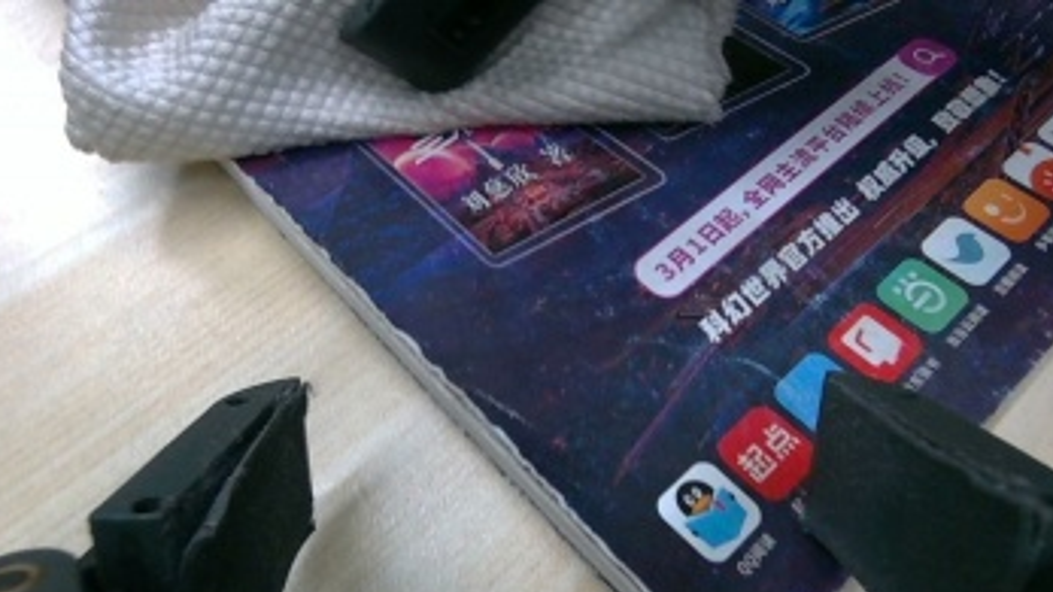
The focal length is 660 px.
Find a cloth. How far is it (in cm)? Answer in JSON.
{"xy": [323, 74], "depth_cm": 13.0}
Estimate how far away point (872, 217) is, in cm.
12.4
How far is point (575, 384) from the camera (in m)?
0.108
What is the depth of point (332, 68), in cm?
13.0
